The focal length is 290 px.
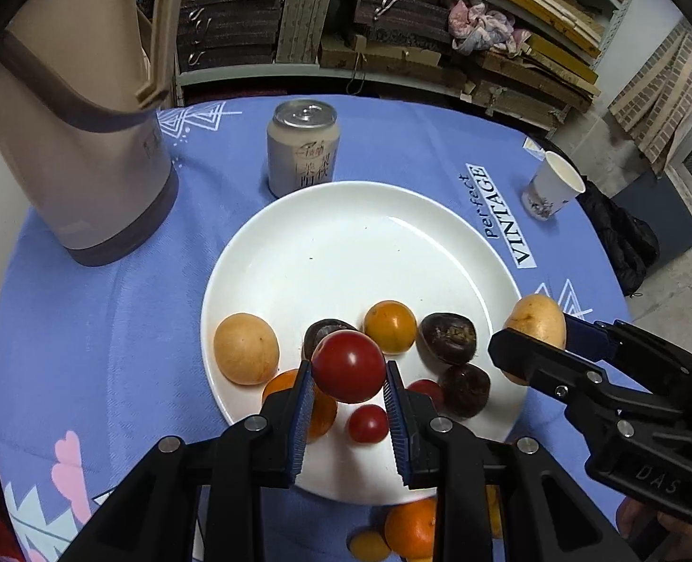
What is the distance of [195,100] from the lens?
37.10 inches

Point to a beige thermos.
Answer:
(74, 130)

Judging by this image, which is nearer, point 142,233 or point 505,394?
point 505,394

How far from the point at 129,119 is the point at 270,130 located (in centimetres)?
12.0

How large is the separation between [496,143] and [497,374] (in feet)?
1.33

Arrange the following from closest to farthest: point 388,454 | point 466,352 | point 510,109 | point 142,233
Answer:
1. point 388,454
2. point 466,352
3. point 142,233
4. point 510,109

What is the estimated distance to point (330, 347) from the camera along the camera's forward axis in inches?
4.23

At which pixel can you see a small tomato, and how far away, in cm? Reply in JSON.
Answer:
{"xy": [368, 423], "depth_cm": 16.7}

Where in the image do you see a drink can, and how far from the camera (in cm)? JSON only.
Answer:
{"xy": [303, 146], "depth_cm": 21.9}

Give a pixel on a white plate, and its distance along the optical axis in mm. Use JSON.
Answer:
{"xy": [348, 239], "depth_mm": 262}

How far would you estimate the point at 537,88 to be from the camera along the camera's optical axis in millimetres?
872

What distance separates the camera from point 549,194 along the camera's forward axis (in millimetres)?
308

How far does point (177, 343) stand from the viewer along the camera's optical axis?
0.651 feet

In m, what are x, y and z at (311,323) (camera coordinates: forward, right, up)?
(0.220, -0.027, -0.032)

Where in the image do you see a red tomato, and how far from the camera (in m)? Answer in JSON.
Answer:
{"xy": [348, 366], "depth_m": 0.103}

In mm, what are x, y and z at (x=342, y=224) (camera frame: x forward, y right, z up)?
(263, -3, 51)

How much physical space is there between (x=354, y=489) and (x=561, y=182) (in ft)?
1.29

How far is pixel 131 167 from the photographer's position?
0.600 ft

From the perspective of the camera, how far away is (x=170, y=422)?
16.9cm

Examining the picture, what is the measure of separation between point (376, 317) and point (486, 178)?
0.979ft

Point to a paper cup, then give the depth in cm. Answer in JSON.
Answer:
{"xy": [554, 187], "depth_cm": 29.3}

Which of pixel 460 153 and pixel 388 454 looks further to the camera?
pixel 460 153

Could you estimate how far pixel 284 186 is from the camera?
10.24 inches
